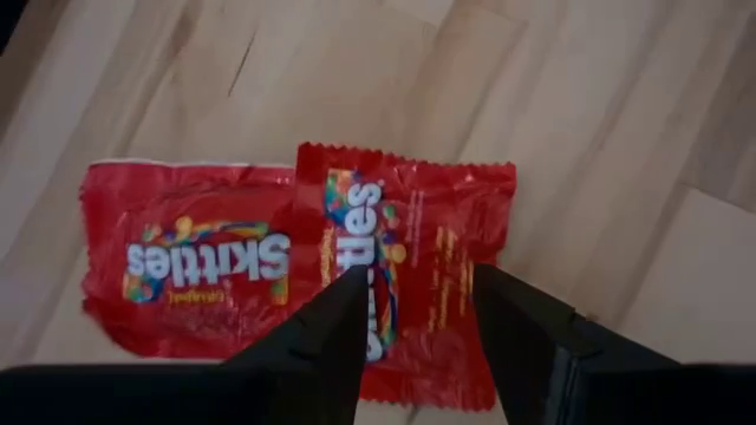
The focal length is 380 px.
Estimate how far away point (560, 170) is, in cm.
12.6
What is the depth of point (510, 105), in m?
0.129
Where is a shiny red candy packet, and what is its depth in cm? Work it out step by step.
Pixel: (399, 214)
Opposite edges: (384, 400), (407, 159)
Apparent size = √((407 - 384)² + (400 - 159)²) = 242 px
True size ≈ 7.9 cm
Depth = focal length × true size / apparent size = 380 × 7.9 / 242 = 12.4 cm
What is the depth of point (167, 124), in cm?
14.1
